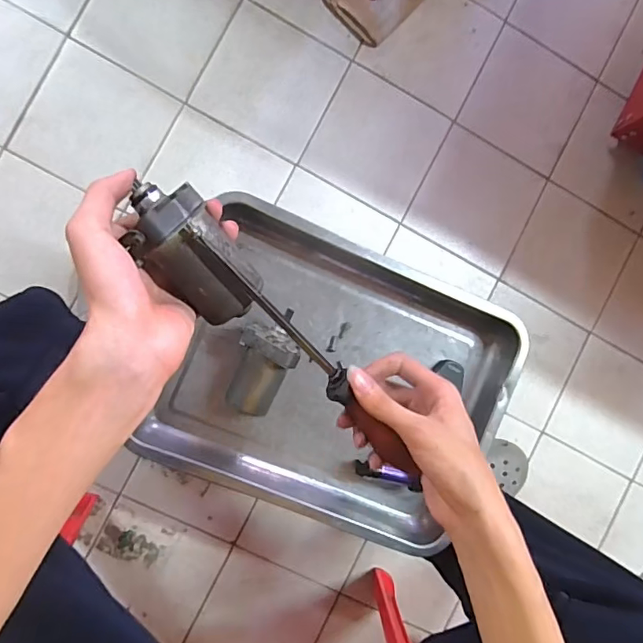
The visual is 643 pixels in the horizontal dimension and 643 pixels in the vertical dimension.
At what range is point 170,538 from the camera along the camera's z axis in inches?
32.41

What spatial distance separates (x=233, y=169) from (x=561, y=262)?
1.972 ft

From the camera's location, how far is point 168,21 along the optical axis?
2.680 feet

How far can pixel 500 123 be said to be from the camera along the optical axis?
88.9 cm

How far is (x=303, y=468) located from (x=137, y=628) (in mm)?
242

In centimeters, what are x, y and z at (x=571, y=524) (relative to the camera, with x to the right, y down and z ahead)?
(45.7, 37.1, 91.9)

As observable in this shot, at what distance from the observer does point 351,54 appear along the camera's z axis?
0.851 m

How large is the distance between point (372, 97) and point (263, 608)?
2.914 ft

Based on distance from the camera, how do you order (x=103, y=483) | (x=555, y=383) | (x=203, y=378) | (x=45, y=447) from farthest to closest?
1. (x=555, y=383)
2. (x=103, y=483)
3. (x=203, y=378)
4. (x=45, y=447)

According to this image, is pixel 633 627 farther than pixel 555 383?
No

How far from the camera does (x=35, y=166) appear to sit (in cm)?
78.9

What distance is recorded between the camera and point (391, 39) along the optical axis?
0.861m

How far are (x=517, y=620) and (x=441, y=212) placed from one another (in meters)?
0.677

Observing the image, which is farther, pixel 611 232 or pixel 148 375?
pixel 611 232

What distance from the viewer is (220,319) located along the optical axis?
34.2 centimetres

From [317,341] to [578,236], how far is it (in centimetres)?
58.9

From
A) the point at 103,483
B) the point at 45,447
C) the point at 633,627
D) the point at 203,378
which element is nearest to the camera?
the point at 45,447

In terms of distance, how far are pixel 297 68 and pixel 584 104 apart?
522mm

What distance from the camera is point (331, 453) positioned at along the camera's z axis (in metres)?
0.589

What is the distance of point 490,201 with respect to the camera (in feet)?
2.912

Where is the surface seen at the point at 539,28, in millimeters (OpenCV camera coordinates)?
(391, -524, 901)

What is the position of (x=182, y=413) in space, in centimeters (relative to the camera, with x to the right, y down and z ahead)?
(-15.6, 10.3, 56.4)

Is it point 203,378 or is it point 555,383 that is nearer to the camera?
point 203,378
